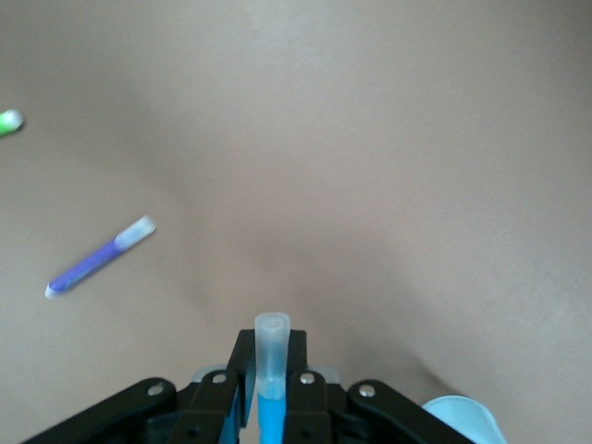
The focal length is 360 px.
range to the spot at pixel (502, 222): 30.9 centimetres
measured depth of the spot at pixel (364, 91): 30.2 centimetres
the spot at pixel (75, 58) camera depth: 32.2 centimetres
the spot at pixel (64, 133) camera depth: 33.5 centimetres
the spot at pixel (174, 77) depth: 31.6 centimetres
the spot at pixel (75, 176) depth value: 34.2 centimetres
